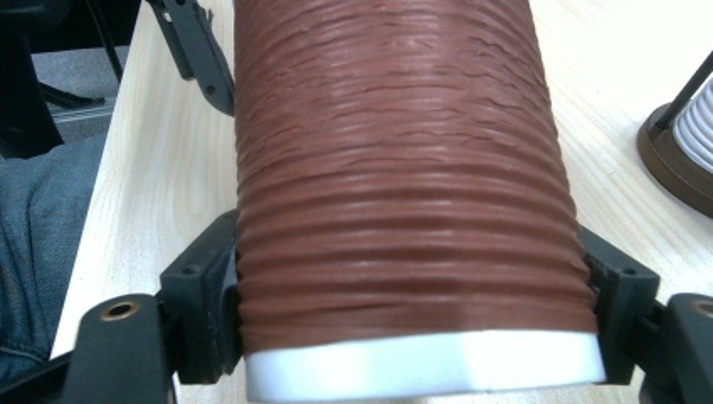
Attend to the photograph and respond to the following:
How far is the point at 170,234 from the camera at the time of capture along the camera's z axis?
0.652 feet

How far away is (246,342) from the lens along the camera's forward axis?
0.066 metres

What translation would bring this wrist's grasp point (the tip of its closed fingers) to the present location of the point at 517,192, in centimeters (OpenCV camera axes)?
(1.8, -0.8, -5.2)

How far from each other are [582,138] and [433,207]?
0.240m

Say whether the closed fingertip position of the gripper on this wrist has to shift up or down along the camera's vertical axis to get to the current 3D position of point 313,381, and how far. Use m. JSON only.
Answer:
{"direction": "down", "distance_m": 0.019}

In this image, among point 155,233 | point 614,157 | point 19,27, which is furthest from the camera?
point 19,27

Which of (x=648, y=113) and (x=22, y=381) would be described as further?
(x=648, y=113)

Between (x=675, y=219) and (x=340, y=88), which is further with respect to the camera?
(x=675, y=219)

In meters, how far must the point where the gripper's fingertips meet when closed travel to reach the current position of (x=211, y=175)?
0.152

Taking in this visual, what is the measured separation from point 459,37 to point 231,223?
62mm

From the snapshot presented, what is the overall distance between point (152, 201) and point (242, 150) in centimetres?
16.9

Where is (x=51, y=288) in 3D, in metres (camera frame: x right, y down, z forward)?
(-0.210, 0.060, 0.250)

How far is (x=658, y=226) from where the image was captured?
20.2cm

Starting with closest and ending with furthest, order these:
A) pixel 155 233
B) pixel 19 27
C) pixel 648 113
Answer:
1. pixel 155 233
2. pixel 648 113
3. pixel 19 27

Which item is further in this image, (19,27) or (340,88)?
(19,27)

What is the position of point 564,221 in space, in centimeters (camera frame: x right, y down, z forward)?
(3.8, 0.4, 6.7)

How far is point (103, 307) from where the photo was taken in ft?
0.206

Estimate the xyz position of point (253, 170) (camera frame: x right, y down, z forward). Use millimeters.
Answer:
(-20, -6, 70)

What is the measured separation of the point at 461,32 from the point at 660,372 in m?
0.068

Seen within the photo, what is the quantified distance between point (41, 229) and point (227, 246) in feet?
0.879

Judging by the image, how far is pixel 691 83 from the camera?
0.210 m

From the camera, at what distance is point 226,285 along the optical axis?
0.071 metres

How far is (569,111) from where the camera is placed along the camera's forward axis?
26.2 cm

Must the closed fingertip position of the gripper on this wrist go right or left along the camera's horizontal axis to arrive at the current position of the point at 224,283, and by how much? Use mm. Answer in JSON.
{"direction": "left", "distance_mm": 34}

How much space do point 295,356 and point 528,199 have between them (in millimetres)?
46

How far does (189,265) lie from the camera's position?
6.7 centimetres

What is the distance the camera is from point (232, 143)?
243 millimetres
